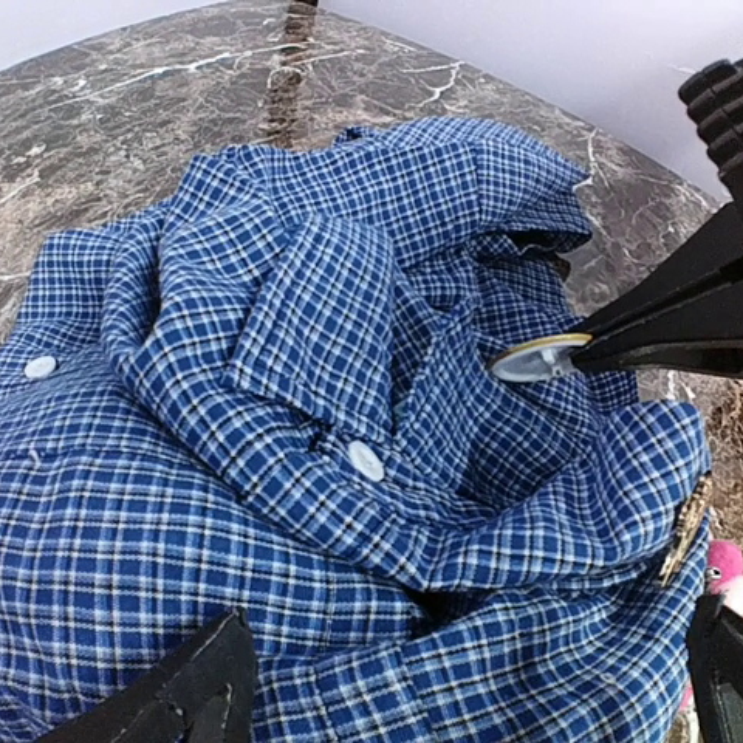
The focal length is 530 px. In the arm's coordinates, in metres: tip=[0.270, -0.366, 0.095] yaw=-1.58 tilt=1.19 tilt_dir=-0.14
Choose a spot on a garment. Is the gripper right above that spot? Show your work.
Garment: at (282, 333)
Spot straight below the gripper: (385, 698)
Error right in the image ≈ -0.047 m
Error up in the image ≈ 0.074 m
Image right, in the arm's axes = (cos(yaw), sin(yaw)) = (cos(-1.58), sin(-1.58)) = (-0.009, -1.000)
Image up, in the arm's axes = (-sin(yaw), cos(yaw)) = (1.000, -0.009)
Move = error right × image right + error up × image up = -0.047 × (-0.009, -1.000) + 0.074 × (1.000, -0.009) = (0.074, 0.046) m
New position = tip + move = (0.270, -0.366) + (0.074, 0.046) = (0.344, -0.320) m
Distance to move = √(0.074² + 0.046²) = 0.087 m
Lined up (within 0.02 m)? 0.087 ≥ 0.02, so no
